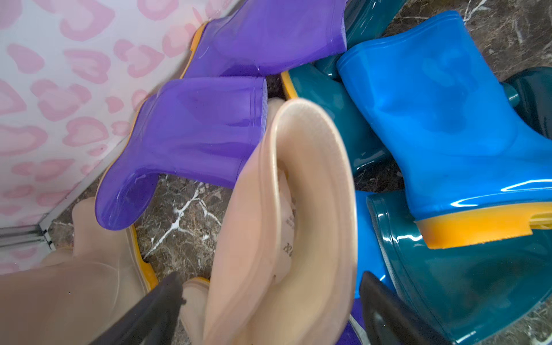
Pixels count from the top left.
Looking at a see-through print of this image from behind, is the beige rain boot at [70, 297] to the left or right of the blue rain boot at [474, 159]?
right
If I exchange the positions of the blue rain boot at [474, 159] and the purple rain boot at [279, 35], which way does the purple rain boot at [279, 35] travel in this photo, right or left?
right
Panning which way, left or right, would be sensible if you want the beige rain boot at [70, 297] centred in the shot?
left
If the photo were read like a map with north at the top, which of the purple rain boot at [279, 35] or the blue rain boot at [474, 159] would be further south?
the blue rain boot
